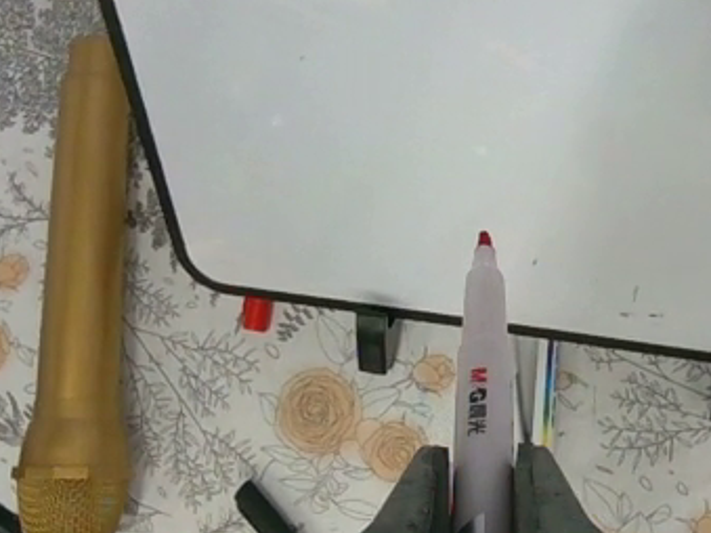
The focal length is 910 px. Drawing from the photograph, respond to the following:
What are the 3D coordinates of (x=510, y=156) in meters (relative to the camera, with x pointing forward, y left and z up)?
(0.328, -0.057, 0.039)

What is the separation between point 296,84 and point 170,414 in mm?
181

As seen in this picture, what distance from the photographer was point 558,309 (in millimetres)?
364

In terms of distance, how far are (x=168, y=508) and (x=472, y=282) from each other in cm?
29.3

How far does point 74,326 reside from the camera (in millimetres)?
424

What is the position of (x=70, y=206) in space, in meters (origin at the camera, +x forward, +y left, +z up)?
(0.439, 0.127, 0.026)

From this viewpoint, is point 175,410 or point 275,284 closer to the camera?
point 275,284

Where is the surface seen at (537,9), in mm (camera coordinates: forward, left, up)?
(291, -59, 81)

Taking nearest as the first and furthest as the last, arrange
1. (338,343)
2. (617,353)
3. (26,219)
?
(617,353), (338,343), (26,219)

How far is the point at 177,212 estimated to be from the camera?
398 millimetres

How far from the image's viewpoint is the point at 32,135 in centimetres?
48.7

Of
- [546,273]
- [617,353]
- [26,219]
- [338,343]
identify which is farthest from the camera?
[26,219]

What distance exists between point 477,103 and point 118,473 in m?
0.230

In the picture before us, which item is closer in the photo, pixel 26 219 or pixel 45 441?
pixel 45 441

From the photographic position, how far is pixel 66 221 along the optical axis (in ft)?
1.438

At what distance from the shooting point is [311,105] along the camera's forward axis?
0.343m

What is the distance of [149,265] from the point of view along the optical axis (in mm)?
456

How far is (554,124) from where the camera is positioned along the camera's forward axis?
31.4 centimetres

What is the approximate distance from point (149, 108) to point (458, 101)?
0.401ft

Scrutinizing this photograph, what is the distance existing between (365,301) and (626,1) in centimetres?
17.0

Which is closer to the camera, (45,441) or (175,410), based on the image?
(45,441)

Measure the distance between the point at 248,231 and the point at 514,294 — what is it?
0.114m

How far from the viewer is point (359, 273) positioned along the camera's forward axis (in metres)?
0.387
